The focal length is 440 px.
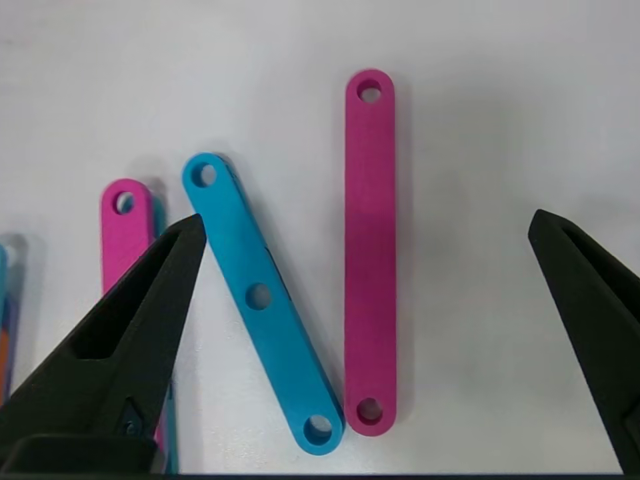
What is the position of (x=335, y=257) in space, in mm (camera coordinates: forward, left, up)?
(159, -6, -6)

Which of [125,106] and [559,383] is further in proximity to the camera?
[125,106]

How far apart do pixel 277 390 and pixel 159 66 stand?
0.14m

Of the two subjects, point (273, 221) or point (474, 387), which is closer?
point (474, 387)

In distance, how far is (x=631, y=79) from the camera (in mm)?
147

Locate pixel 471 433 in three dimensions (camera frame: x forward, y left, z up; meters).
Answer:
(0.142, -0.051, -0.065)

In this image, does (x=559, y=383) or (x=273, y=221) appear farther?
(x=273, y=221)

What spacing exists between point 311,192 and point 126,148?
0.08 metres

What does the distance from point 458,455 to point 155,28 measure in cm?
20.4

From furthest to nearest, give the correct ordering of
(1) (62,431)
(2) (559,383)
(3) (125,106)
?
(3) (125,106)
(2) (559,383)
(1) (62,431)

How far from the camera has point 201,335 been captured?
165 mm

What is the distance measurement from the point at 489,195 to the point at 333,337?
75 mm

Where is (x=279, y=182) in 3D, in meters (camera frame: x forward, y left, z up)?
(0.167, 0.016, 0.022)

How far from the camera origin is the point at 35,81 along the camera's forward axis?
0.20 metres

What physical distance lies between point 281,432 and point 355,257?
68 mm

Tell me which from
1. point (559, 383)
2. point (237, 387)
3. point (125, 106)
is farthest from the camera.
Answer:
point (125, 106)

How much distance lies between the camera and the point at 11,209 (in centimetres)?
18.9

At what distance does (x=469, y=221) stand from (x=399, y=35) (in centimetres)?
7.7

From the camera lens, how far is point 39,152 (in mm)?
190

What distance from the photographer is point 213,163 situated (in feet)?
0.54

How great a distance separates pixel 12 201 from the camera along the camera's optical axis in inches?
7.45

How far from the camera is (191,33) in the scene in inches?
7.20

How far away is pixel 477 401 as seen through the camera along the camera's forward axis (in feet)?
0.47
